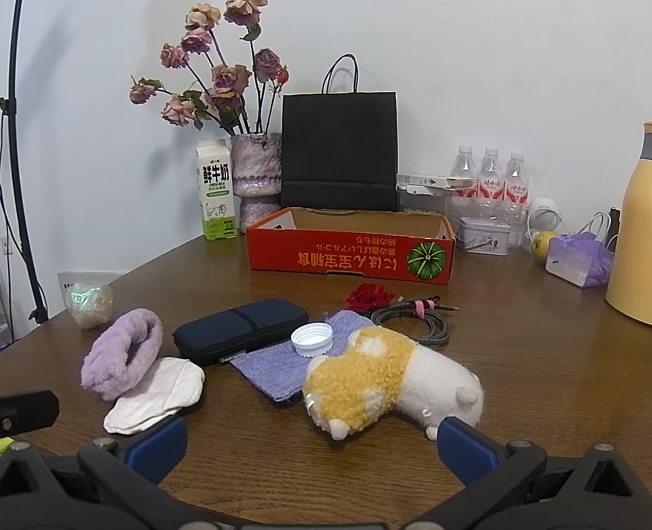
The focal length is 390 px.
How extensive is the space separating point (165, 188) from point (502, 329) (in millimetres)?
964

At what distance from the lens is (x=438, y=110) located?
2.720ft

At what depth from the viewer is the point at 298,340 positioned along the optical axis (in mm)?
365

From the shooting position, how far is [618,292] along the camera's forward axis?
0.485 metres

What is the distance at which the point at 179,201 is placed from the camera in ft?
3.431

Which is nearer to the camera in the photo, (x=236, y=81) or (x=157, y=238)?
(x=236, y=81)

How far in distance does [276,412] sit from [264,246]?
364 mm

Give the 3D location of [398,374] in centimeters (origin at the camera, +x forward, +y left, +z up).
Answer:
(26.6, -5.3, -7.7)

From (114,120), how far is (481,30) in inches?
41.40

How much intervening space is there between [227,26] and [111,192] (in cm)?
62.5

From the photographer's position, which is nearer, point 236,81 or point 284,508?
point 284,508

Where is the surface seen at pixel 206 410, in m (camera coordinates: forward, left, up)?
(0.287, 0.097, -0.116)

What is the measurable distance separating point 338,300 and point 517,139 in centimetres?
63.4

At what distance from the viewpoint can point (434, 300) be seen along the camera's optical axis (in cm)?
46.4

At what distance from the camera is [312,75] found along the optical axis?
86.9 centimetres

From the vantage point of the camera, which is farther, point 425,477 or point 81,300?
point 81,300

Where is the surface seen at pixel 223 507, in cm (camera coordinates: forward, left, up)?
(19.3, 6.2, -14.5)

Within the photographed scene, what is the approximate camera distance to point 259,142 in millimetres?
823

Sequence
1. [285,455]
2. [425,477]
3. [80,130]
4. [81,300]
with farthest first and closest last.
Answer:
[80,130] → [81,300] → [285,455] → [425,477]

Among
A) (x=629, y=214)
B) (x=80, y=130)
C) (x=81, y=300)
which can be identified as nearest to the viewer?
(x=81, y=300)

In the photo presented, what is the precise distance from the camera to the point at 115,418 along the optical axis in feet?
0.838

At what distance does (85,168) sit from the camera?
108.7 cm

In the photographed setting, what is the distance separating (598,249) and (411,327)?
1.531 feet
